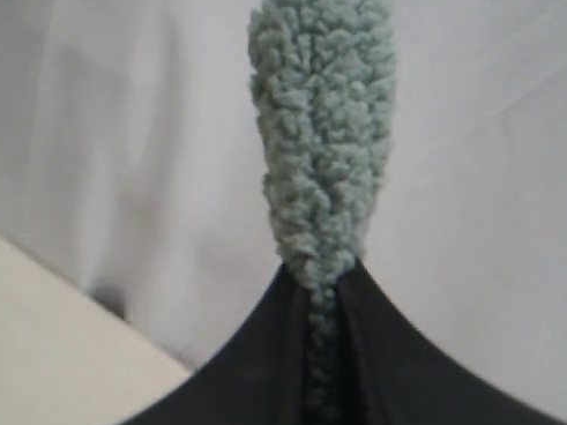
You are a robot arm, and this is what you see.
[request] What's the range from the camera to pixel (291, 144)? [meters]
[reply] 0.105 m
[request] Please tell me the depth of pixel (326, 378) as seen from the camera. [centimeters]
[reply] 10.2 cm
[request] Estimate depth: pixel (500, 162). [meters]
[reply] 0.328 m
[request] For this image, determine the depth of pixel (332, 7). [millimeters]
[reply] 103 mm
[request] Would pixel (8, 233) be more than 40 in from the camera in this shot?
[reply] No
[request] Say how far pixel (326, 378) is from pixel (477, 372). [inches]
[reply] 11.9 in
